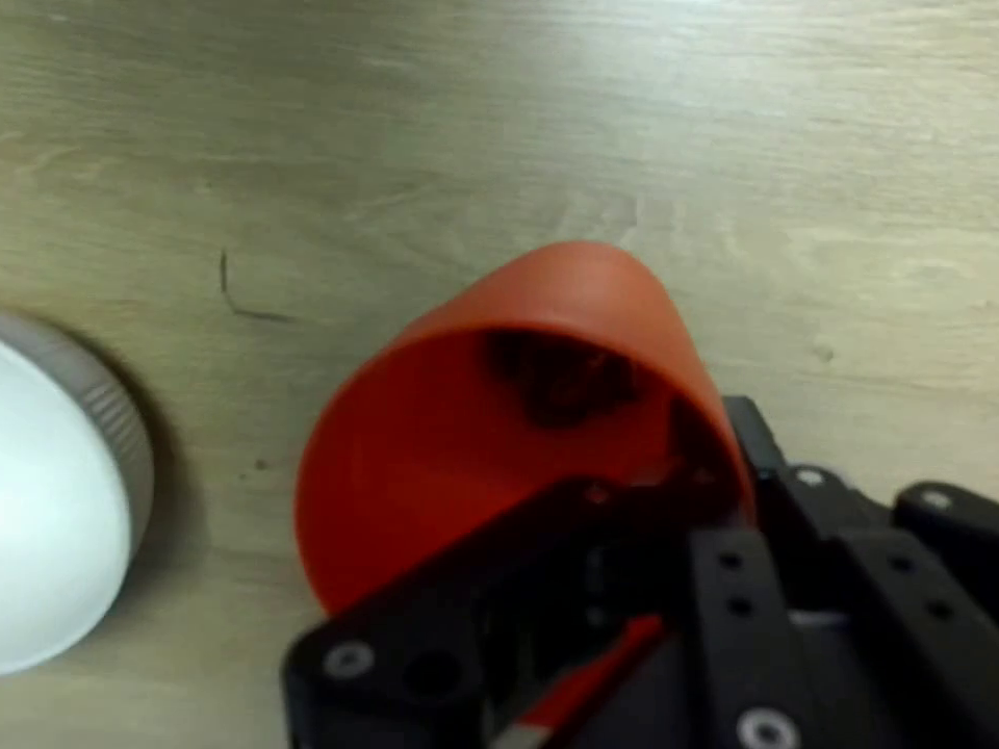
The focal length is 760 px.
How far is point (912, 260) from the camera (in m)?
0.318
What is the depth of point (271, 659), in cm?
37.3
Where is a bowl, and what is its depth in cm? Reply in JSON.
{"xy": [19, 448], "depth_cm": 32.2}
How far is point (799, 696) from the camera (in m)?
0.072
